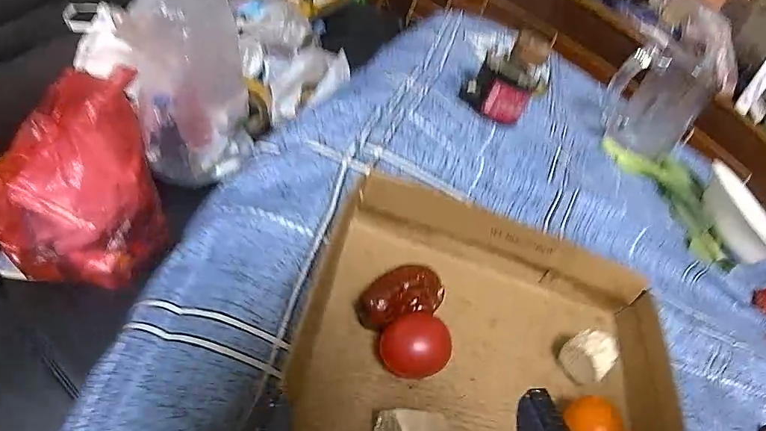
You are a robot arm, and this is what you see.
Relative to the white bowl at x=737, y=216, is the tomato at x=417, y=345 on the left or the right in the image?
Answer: left
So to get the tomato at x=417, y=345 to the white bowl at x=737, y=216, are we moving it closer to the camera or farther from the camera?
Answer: farther
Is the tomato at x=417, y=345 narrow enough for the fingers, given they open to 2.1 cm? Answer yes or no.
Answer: no
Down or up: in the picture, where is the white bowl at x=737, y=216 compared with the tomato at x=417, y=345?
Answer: up
